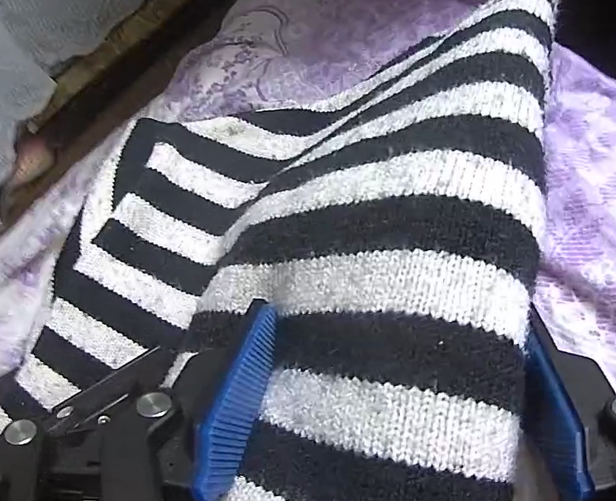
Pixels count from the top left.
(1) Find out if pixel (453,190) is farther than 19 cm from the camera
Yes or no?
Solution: no
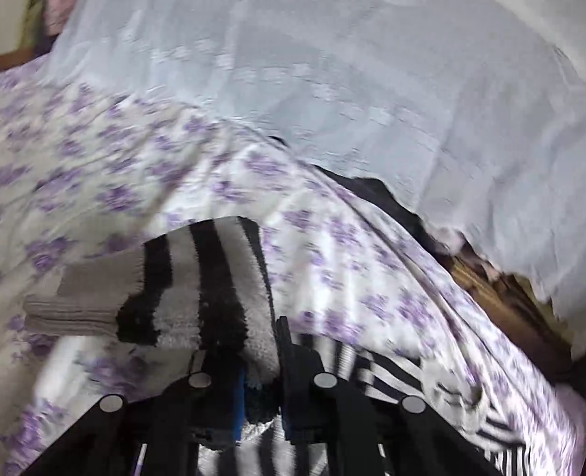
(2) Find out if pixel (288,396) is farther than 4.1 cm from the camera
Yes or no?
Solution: yes
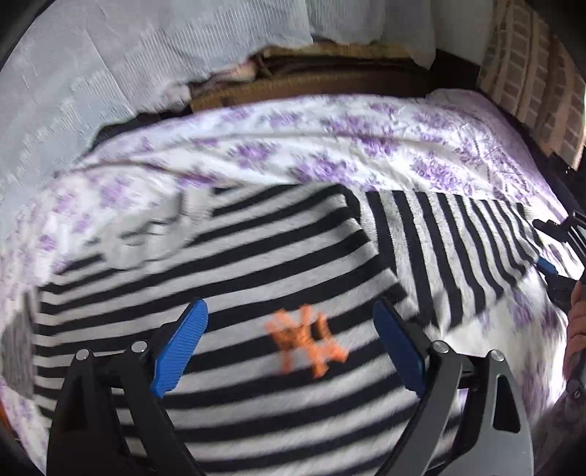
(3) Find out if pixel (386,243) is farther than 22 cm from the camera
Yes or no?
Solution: no
